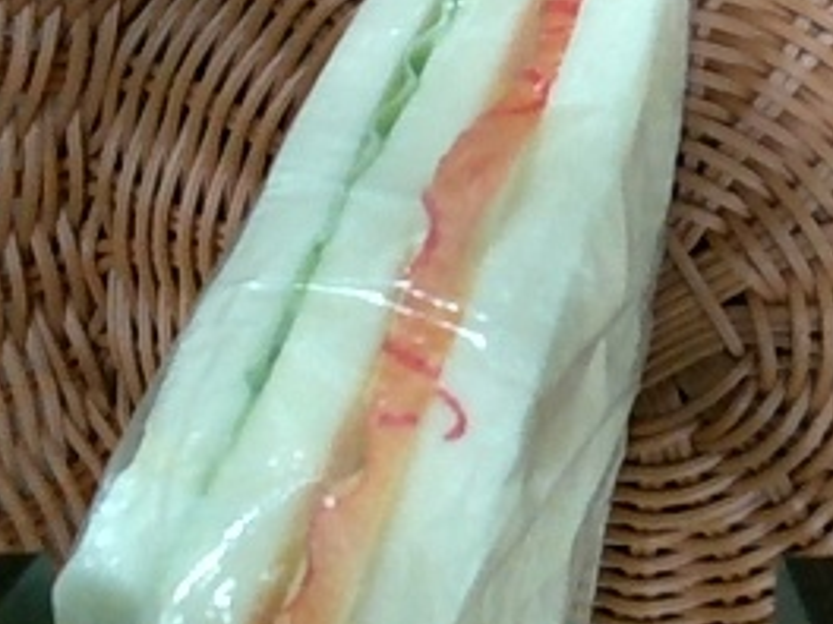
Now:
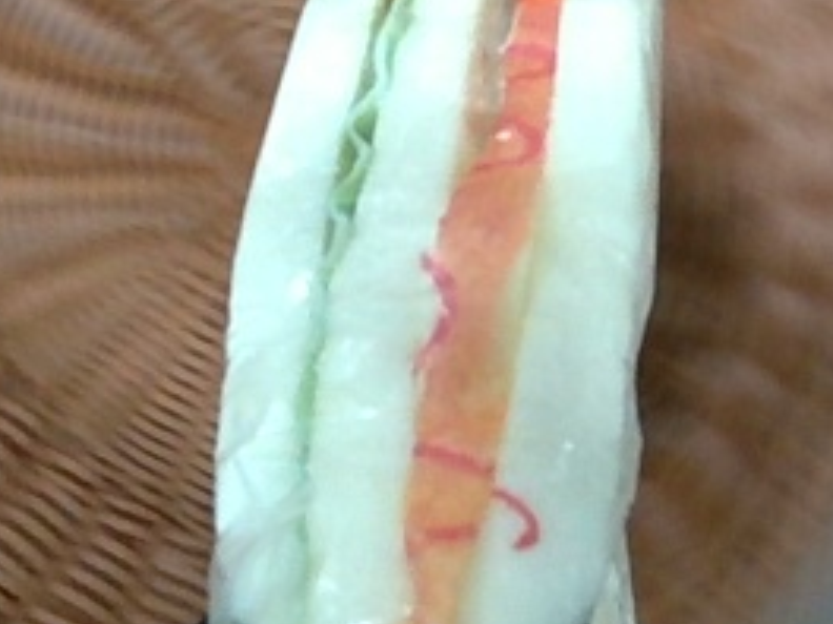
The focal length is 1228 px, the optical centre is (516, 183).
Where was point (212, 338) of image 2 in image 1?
hidden
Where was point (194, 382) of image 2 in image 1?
hidden
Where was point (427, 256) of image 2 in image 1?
moved
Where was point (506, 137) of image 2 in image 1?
moved
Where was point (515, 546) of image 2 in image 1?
moved
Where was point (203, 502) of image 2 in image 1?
out of view
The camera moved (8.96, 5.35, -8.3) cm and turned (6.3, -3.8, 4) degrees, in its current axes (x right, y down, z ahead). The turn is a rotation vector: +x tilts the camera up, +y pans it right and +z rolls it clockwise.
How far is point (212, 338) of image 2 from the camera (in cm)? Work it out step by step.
Same point in image 1: hidden, so can't triangulate
Depth ≈ 32.1 cm
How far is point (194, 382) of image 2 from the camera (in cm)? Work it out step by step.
Same point in image 1: hidden, so can't triangulate
Depth ≈ 32.0 cm
